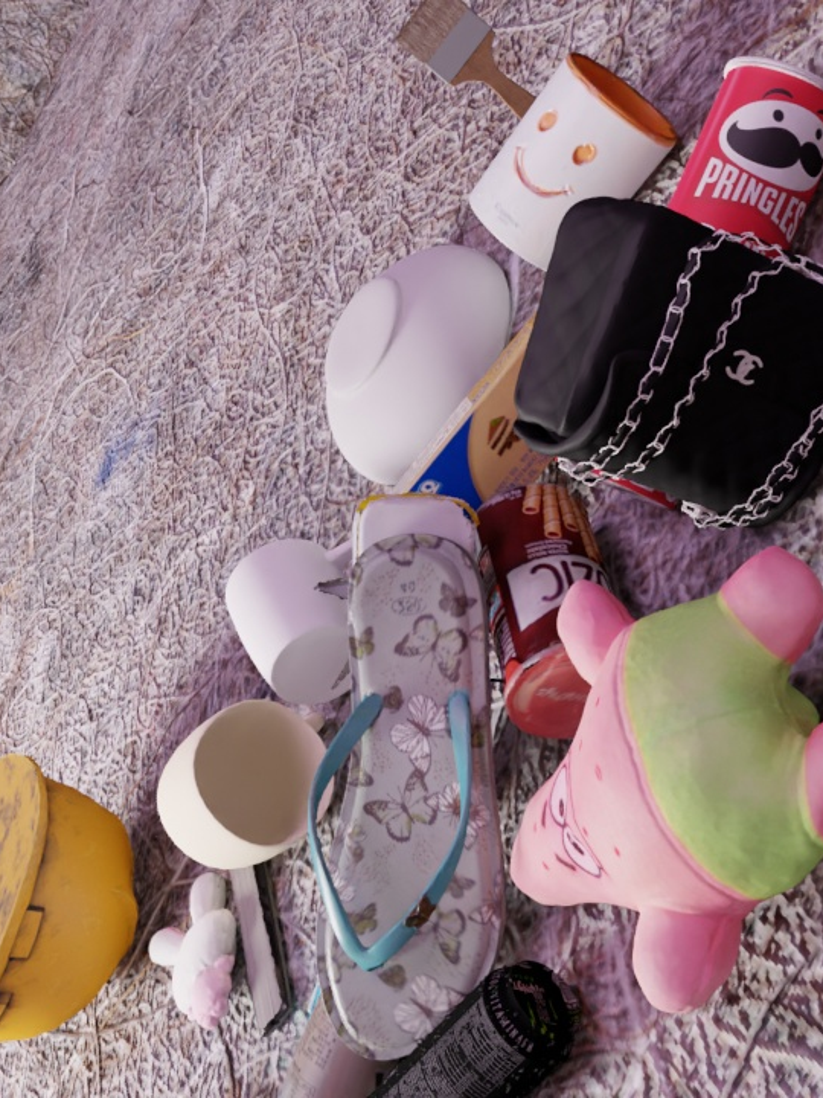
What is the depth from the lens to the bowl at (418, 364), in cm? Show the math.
Edges: (492, 258), (341, 454)
Physical size across the view ≈ 17.2 cm
Apparent size = √((492 − 341)² + (454 − 258)²) = 247 px
Focal length ≈ 1400 px
Distance from the camera = focal length × physical size ÷ apparent size = 1400 × 17.2 ÷ 247 = 97.5 cm
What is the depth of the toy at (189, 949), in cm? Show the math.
Edges: (213, 871), (189, 1020)
Physical size across the view ≈ 10.1 cm
Apparent size = √((213 − 189)² + (1020 − 871)²) = 151 px
Distance from the camera = focal length × physical size ÷ apparent size = 1400 × 10.1 ÷ 151 = 93.6 cm
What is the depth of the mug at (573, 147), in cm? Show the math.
Edges: (632, 87), (505, 246)
Physical size across the view ≈ 12.3 cm
Apparent size = √((632 − 505)² + (246 − 87)²) = 203 px
Distance from the camera = focal length × physical size ÷ apparent size = 1400 × 12.3 ÷ 203 = 84.8 cm
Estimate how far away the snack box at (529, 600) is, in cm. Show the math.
Edges: (533, 483), (569, 739)
Physical size across the view ≈ 13.4 cm
Apparent size = √((569 − 533)² + (739 − 483)²) = 259 px
Distance from the camera = focal length × physical size ÷ apparent size = 1400 × 13.4 ÷ 259 = 72.4 cm
